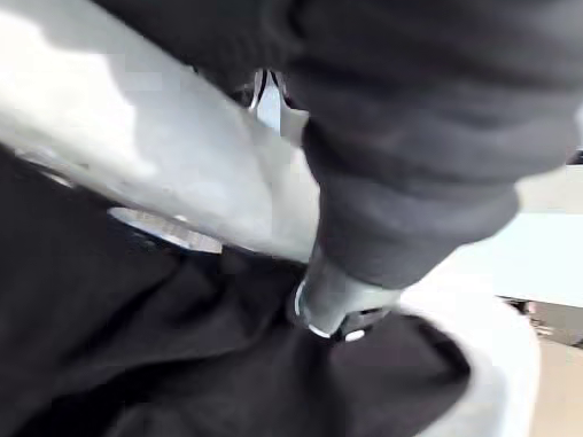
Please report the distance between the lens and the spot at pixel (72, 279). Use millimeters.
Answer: approx. 98 millimeters
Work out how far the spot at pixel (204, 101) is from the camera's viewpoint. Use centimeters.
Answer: approx. 7.0 centimeters
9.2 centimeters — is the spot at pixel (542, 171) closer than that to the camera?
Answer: yes
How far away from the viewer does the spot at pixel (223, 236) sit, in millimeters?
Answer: approx. 84 millimeters
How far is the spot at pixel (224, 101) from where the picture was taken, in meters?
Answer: approx. 0.072 meters
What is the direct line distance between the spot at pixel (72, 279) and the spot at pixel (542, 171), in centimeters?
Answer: approx. 11.2 centimeters
